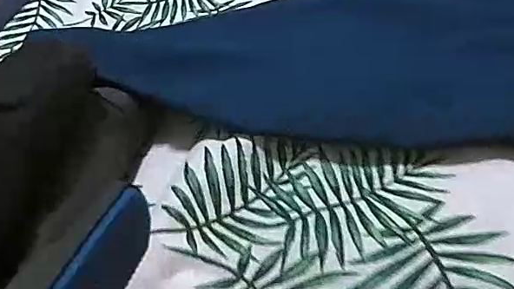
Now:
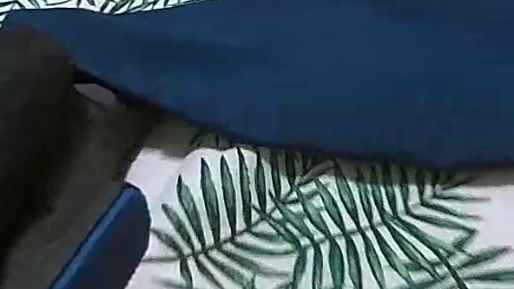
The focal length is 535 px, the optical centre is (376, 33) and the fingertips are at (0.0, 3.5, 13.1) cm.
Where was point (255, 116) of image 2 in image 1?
[252, 111]
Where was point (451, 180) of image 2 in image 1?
[421, 160]
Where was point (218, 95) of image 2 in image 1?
[219, 95]
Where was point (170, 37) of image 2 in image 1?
[176, 48]
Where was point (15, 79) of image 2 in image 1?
[43, 81]
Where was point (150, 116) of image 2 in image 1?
[157, 115]
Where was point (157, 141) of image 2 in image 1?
[165, 136]
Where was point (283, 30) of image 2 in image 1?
[277, 40]
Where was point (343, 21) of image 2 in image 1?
[330, 30]
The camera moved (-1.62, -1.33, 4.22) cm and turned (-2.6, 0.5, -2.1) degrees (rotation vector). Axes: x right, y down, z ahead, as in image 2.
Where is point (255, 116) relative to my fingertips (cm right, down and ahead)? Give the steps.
In image 1: (252, 111)
Lens distortion: small
Without the rotation = (252, 111) rotated by (2.6, -0.5, 2.1) degrees = (245, 82)
Shift in y = 82 - 116 = -34 px
Pixels from centre = 82 - 33 = 49 px
Depth = (focal length × move down - pixels from centre × move ahead) / shift = (535 × (-1.33) - 49 × 4.22) / (-34) = (-711.55 - 206.78) / (-34) = -918.33 / (-34) = 27.0 cm
Right of the camera ≈ -6.3 cm
Down from the camera ≈ 4.3 cm
From the fingertips = (right, down, depth) - fingertips = (-6.3, 4.3, 27.0) - (0.0, 3.5, 13.1) = (-6.3, 0.8, 13.9) cm
Between the fingers? no
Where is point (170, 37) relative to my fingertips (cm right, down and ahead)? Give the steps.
In image 1: (176, 48)
Lens distortion: large, but it has little effect on this depth
Without the rotation = (176, 48) rotated by (2.6, -0.5, 2.1) degrees = (171, 16)
Shift in y = 16 - 37 = -21 px
Pixels from centre = 16 - 33 = -17 px
Depth = (focal length × move down - pixels from centre × move ahead) / shift = (535 × (-1.33) - (-17) × 4.22) / (-21) = (-711.55 - (-71.74)) / (-21) = -639.81 / (-21) = 30.5 cm
Right of the camera ≈ -12.4 cm
Down from the camera ≈ 0.3 cm
From the fingertips = (right, down, depth) - fingertips = (-12.4, 0.3, 30.5) - (0.0, 3.5, 13.1) = (-12.4, -3.2, 17.4) cm
Between the fingers? no
